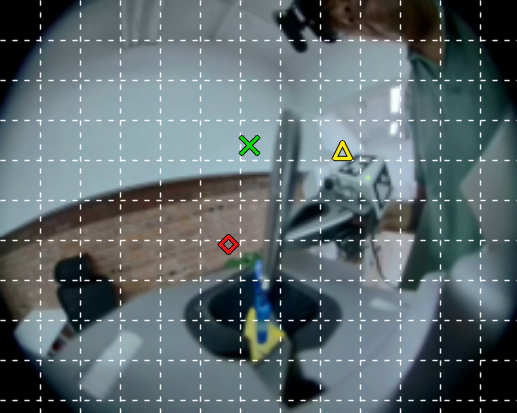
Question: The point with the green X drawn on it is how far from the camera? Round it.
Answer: 33 inches.

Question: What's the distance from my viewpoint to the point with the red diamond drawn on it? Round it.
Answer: 34 inches.

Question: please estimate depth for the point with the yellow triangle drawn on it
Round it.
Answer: 86 inches.

